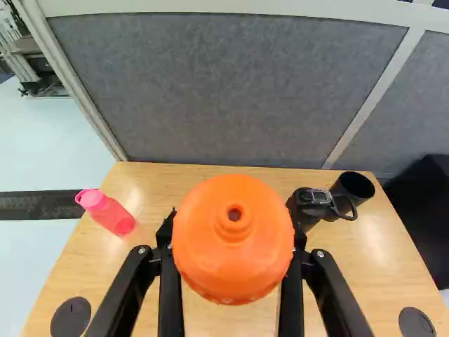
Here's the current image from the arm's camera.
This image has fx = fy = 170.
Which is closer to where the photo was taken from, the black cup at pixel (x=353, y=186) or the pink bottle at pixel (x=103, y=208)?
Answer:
the pink bottle
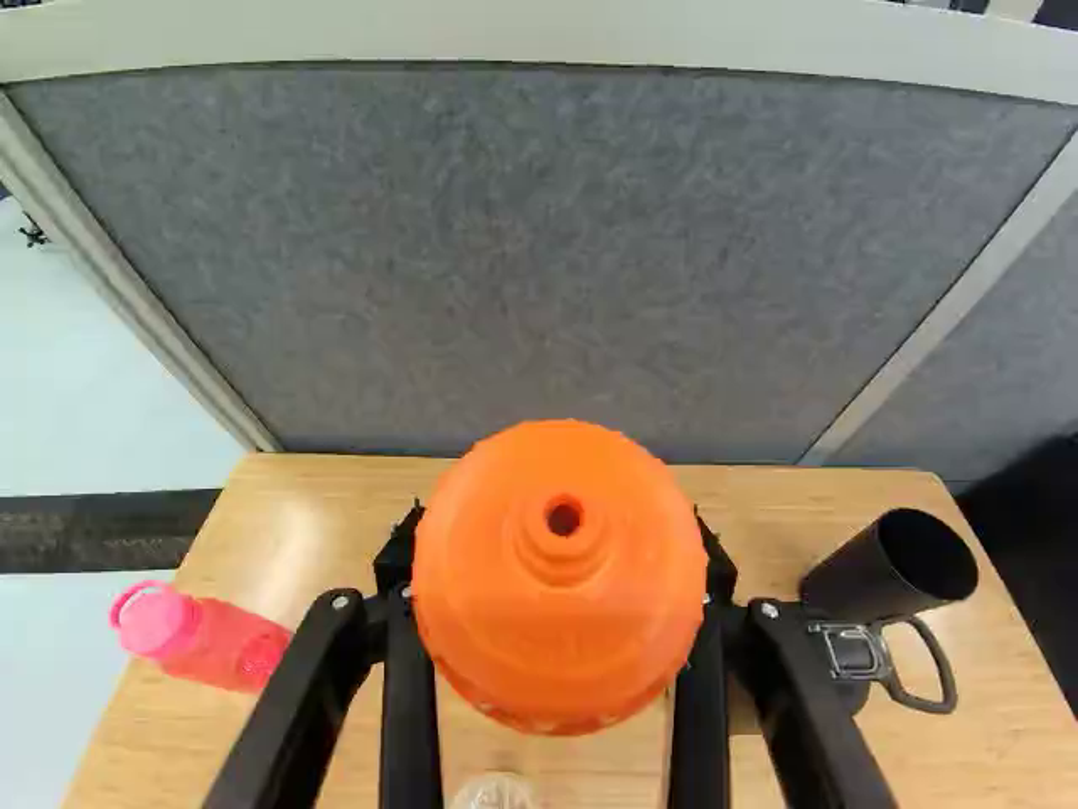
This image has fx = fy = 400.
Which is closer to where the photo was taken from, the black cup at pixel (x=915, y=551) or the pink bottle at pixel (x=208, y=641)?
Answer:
the pink bottle
